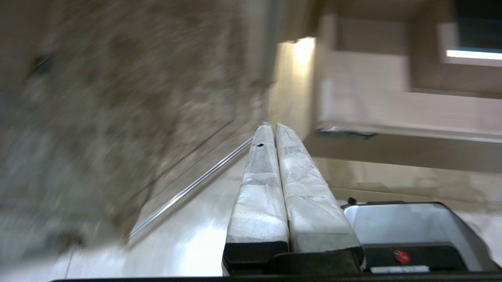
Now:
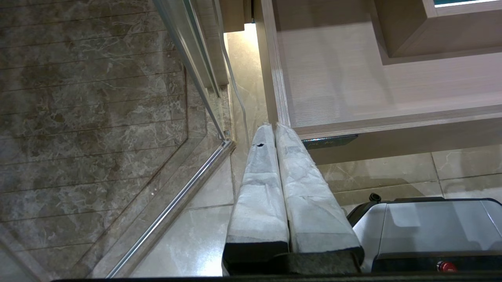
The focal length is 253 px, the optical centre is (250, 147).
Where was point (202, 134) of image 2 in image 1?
[245, 120]
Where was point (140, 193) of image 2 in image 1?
[187, 155]
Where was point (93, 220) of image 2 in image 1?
[147, 170]
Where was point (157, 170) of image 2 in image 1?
[203, 140]
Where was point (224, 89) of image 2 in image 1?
[269, 87]
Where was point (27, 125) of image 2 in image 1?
[107, 85]
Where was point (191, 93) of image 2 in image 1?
[242, 85]
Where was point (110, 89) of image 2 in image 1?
[176, 68]
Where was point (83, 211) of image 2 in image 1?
[140, 161]
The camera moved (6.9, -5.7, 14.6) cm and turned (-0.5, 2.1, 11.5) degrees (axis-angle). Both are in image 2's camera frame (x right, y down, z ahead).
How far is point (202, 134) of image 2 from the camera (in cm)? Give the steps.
Same point in image 1: (245, 120)
Lens distortion: small
With the camera's turn undone = (245, 120) rotated by (0.5, -2.1, -11.5) degrees = (230, 120)
Shift in x = 230 - 202 = 28 px
Pixels from centre = 230 - 250 = -20 px
Depth = (focal length × move right - pixels from centre × move ahead) / shift = (253 × 6.9 - (-20) × 14.6) / 28 = (1745.7 - (-292)) / 28 = 2037.7 / 28 = 72.8 cm
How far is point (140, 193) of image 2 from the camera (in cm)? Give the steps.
Same point in image 1: (187, 155)
Lens distortion: small
With the camera's turn undone = (187, 155) rotated by (0.5, -2.1, -11.5) degrees = (180, 166)
Shift in x = 180 - 140 = 40 px
Pixels from centre = 180 - 250 = -70 px
Depth = (focal length × move right - pixels from centre × move ahead) / shift = (253 × 6.9 - (-70) × 14.6) / 40 = (1745.7 - (-1022)) / 40 = 2767.7 / 40 = 69.2 cm
